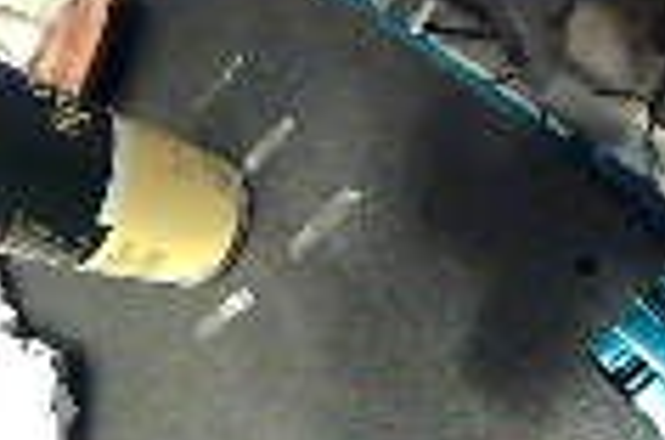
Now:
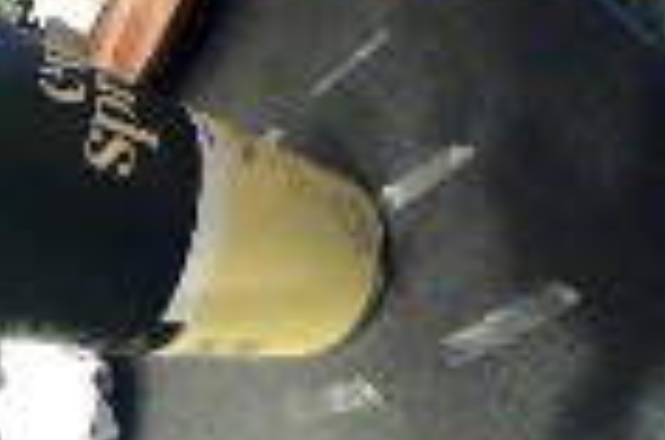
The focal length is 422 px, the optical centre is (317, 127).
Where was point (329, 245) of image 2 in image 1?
[201, 187]
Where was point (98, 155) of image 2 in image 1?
[59, 124]
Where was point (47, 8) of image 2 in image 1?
out of view
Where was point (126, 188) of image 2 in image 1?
[75, 141]
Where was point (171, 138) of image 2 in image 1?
[97, 116]
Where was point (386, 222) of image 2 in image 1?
[244, 177]
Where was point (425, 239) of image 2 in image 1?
[274, 183]
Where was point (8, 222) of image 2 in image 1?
[17, 153]
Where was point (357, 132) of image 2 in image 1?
[225, 127]
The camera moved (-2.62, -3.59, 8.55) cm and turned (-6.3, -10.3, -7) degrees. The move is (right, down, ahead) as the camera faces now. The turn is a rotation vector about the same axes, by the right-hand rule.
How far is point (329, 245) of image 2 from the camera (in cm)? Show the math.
In image 1: (201, 187)
Lens distortion: small
With the camera's turn undone = (201, 187) rotated by (6.3, 10.3, 7) degrees = (277, 130)
Shift in y = 130 - 245 = -115 px
Pixels from centre = 130 - 127 = 3 px
Depth = (focal length × move down - pixels from centre × move ahead) / shift = (422 × (-3.59) - 3 × 8.55) / (-115) = (-1514.98 - 25.65) / (-115) = -1540.63 / (-115) = 13.4 cm
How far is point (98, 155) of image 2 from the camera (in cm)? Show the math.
In image 1: (59, 124)
Lens distortion: too large to triangulate
Estimated depth ≈ 8.4 cm
